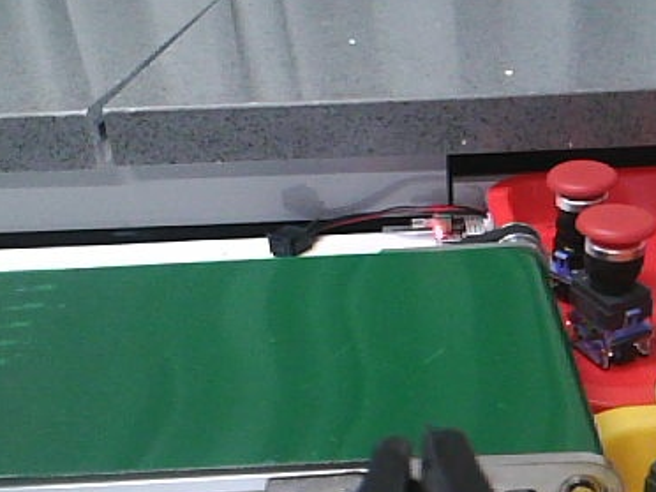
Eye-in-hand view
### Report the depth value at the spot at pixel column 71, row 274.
around 425 millimeters

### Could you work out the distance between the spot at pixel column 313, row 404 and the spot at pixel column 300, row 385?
around 14 millimeters

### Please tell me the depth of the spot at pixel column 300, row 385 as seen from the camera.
around 325 millimeters

